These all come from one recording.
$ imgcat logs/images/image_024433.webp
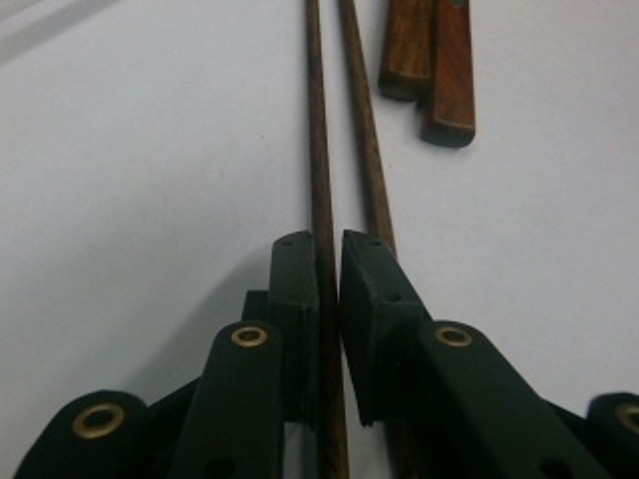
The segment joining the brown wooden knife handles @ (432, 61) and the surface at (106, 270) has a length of 12 cm.
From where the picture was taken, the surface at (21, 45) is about 13 cm away.
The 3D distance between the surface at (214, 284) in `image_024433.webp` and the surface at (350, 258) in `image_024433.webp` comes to 4 cm.
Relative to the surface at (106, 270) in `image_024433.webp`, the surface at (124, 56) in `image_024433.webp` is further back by 3 cm.
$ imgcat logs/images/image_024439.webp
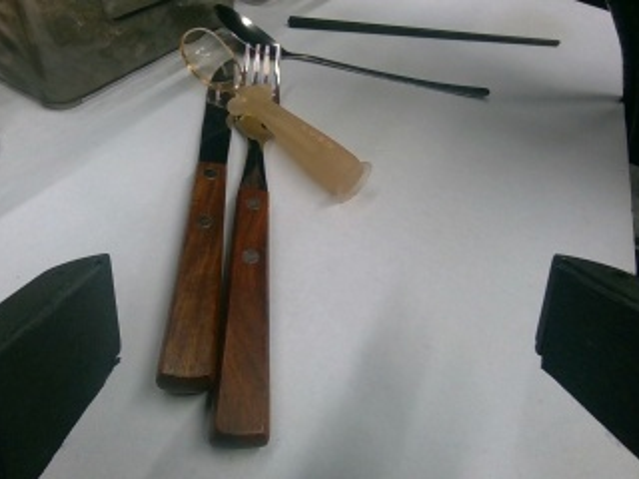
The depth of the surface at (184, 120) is 21 cm.
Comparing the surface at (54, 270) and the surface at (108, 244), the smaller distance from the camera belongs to the surface at (54, 270).
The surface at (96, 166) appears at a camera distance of 18 cm.
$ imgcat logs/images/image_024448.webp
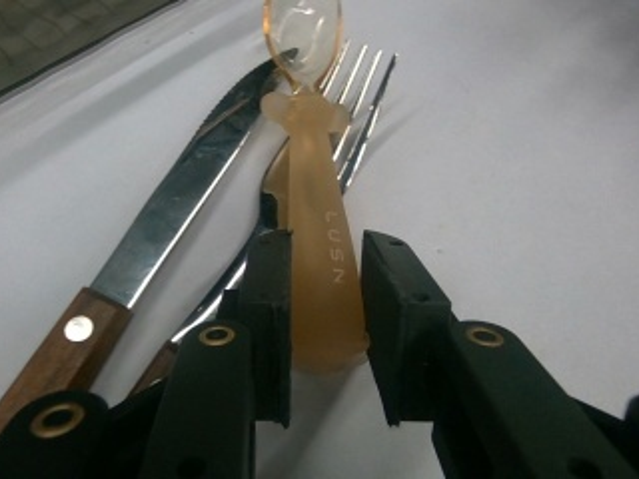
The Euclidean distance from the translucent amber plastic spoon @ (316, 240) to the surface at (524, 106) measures 11 cm.
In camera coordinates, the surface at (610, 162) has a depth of 15 cm.
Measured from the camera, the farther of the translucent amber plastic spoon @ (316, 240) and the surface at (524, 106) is the surface at (524, 106).
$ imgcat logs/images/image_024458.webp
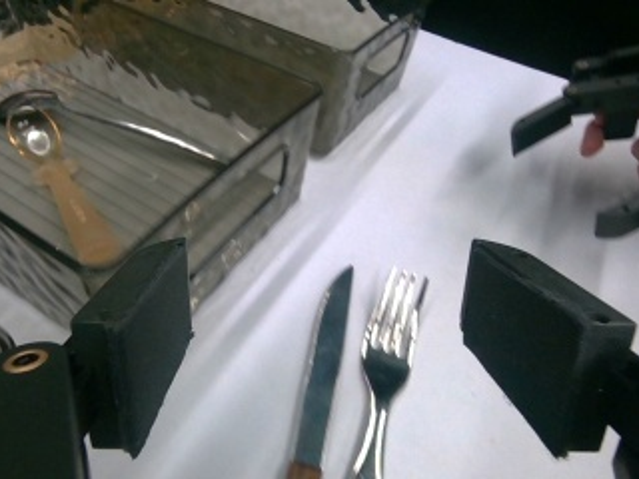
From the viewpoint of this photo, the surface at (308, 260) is 25 cm away.
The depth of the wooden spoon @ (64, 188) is 24 cm.
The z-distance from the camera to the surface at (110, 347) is 6 cm.
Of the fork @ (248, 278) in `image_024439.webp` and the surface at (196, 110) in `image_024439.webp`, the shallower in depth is the fork @ (248, 278) in `image_024439.webp`.
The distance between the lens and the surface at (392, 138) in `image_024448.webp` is 15 cm.
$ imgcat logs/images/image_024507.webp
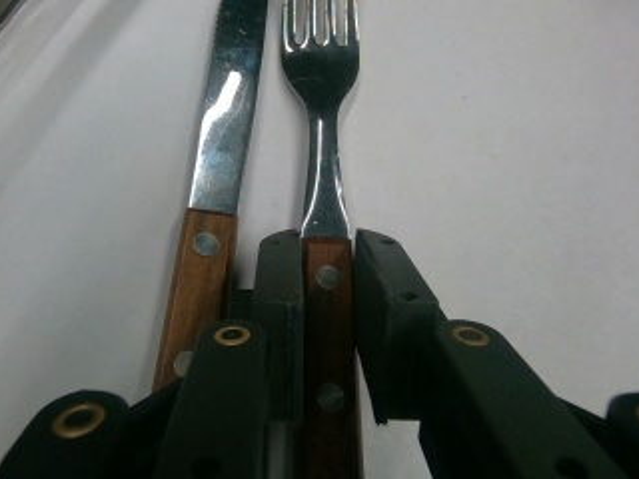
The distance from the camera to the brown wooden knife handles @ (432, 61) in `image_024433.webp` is 15 cm.
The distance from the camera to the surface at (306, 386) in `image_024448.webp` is 11 cm.
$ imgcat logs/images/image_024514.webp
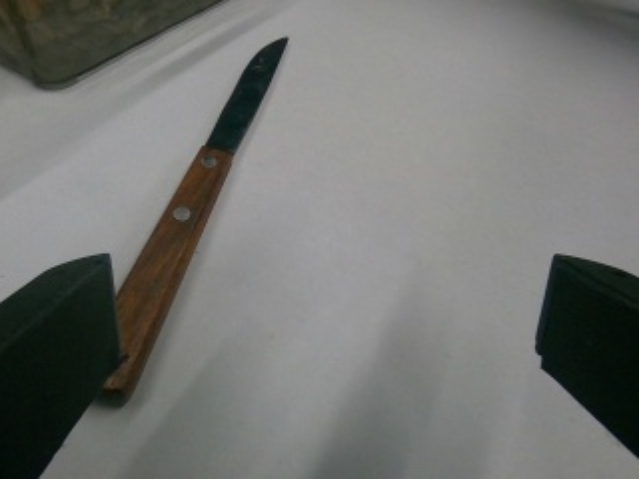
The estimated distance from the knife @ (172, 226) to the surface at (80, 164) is 5 cm.
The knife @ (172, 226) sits 14 cm from the camera.
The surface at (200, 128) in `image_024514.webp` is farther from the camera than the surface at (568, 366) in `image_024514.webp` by 10 cm.
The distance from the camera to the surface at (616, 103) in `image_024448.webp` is 17 cm.
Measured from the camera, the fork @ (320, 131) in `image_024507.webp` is 12 cm away.
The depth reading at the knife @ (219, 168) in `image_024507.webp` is 11 cm.
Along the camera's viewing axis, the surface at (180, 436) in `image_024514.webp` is 11 cm out.
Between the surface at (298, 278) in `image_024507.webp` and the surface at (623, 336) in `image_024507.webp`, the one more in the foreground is the surface at (298, 278) in `image_024507.webp`.
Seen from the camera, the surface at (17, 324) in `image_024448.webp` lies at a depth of 10 cm.
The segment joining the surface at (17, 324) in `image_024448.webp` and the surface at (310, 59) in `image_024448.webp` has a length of 12 cm.
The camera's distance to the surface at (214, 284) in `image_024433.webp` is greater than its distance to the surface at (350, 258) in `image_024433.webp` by 2 cm.
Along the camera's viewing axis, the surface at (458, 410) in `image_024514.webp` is 13 cm out.
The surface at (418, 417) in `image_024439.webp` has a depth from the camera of 14 cm.
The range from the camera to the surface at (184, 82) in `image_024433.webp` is 14 cm.
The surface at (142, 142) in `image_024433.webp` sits 13 cm from the camera.
